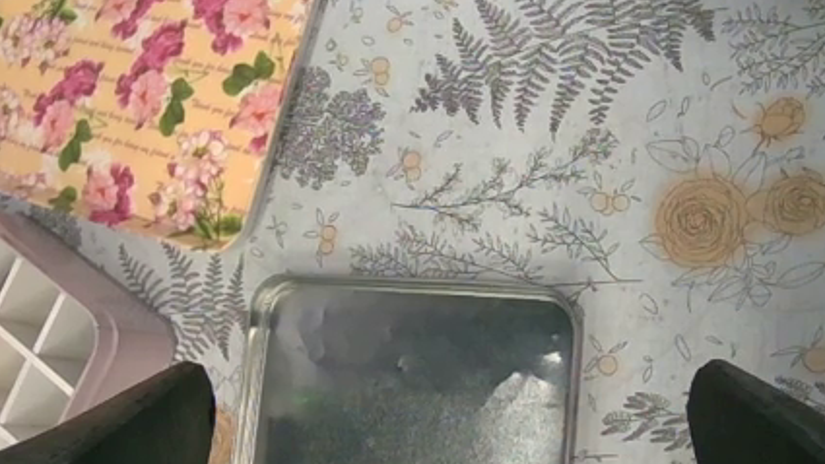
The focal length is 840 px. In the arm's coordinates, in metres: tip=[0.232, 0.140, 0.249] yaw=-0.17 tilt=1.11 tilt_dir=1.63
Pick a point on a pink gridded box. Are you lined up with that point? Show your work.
Pink gridded box: pixel (66, 344)
Going straight down, the gripper lands at: (693, 412)
Error right in the picture ≈ -0.333 m
Error up in the picture ≈ 0.040 m
Picture right, in the arm's axes = (cos(yaw), sin(yaw)) = (cos(-0.17), sin(-0.17)) = (0.986, -0.169)
Picture up, in the arm's axes = (-sin(yaw), cos(yaw)) = (0.169, 0.986)
Move = error right × picture right + error up × picture up = -0.333 × (0.986, -0.169) + 0.040 × (0.169, 0.986) = (-0.322, 0.096) m
New position = tip + move = (0.232, 0.140) + (-0.322, 0.096) = (-0.090, 0.236) m
Distance to move = √((-0.322)² + 0.096²) = 0.336 m
Lined up (within 0.02 m)? 0.336 ≥ 0.02, so no
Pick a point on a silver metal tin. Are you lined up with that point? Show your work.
Silver metal tin: pixel (408, 393)
Going straight down, the gripper lands at: (693, 412)
Error right in the picture ≈ -0.140 m
Error up in the picture ≈ 0.011 m
Picture right, in the arm's axes = (cos(yaw), sin(yaw)) = (cos(-0.17), sin(-0.17)) = (0.986, -0.169)
Picture up, in the arm's axes = (-sin(yaw), cos(yaw)) = (0.169, 0.986)
Move = error right × picture right + error up × picture up = -0.140 × (0.986, -0.169) + 0.011 × (0.169, 0.986) = (-0.136, 0.035) m
New position = tip + move = (0.232, 0.140) + (-0.136, 0.035) = (0.096, 0.175) m
Distance to move = √((-0.136)² + 0.035²) = 0.140 m
Lined up (within 0.02 m)? 0.140 ≥ 0.02, so no
